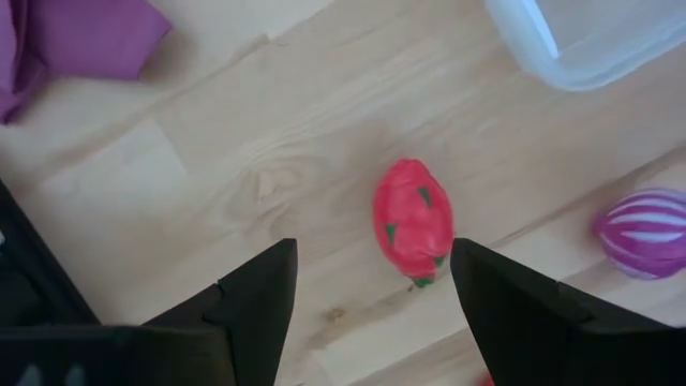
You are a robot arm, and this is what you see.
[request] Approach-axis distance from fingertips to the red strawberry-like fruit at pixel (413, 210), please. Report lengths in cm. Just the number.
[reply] 7.9
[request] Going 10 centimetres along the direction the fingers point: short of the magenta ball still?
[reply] no
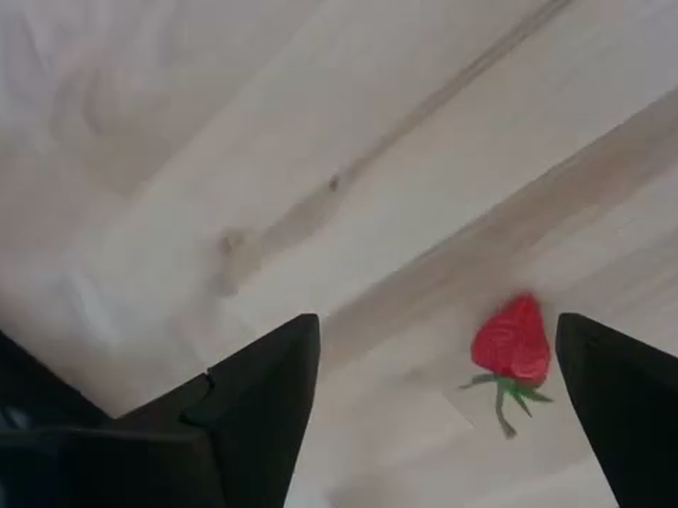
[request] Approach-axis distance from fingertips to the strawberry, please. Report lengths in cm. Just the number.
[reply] 6.5
